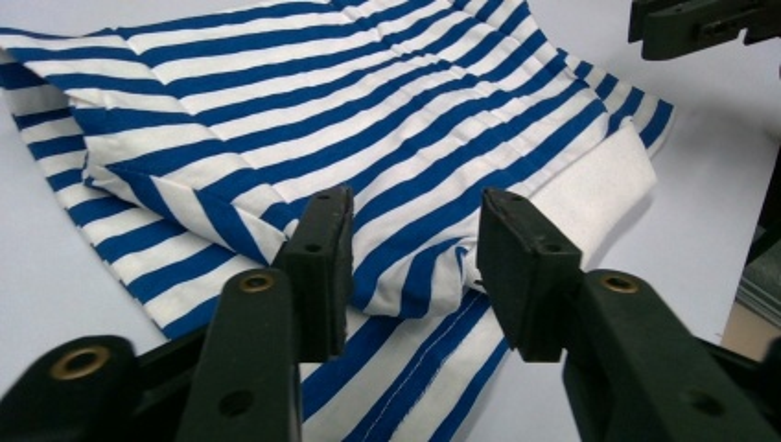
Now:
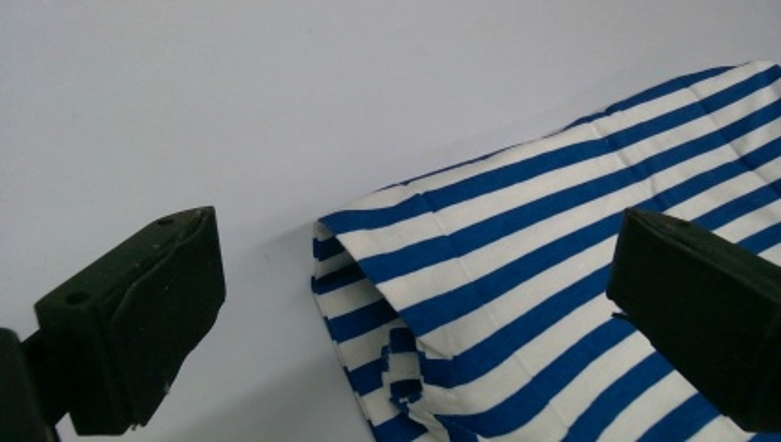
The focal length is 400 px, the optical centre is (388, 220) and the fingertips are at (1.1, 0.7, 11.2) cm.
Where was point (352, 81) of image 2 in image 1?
out of view
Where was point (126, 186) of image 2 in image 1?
out of view
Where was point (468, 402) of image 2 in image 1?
[132, 145]
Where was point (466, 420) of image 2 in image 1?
[136, 163]
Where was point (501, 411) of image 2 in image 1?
[173, 152]
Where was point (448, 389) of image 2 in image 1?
[108, 135]
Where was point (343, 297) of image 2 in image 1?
[49, 128]
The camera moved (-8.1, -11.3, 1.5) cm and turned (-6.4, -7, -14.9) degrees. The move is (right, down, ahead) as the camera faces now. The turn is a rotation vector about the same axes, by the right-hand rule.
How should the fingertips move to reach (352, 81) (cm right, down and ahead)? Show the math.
Match in image 1: out of view, so can't triangulate
Estimated depth ≈ 20.5 cm
Right of the camera = (x - centre x) · depth / focal length = (352 - 388) · 20.5 / 400 = -1.8 cm
Down from the camera = (y - centre y) · depth / focal length = (81 - 220) · 20.5 / 400 = -7.1 cm
Offset = (right, down, depth) - fingertips = (-1.8, -7.1, 20.5) - (1.1, 0.7, 11.2) = (-2.9, -7.8, 9.3) cm
Would closing now pinch that exact spot? no
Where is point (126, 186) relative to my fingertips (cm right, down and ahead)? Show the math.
Match in image 1: out of view, so can't triangulate
Estimated depth ≈ 15.3 cm
Right of the camera = (x - centre x) · depth / focal length = (126 - 388) · 15.3 / 400 = -10.0 cm
Down from the camera = (y - centre y) · depth / focal length = (186 - 220) · 15.3 / 400 = -1.3 cm
Offset = (right, down, depth) - fingertips = (-10.0, -1.3, 15.3) - (1.1, 0.7, 11.2) = (-11.1, -2.0, 4.1) cm
Would closing now pinch that exact spot? no
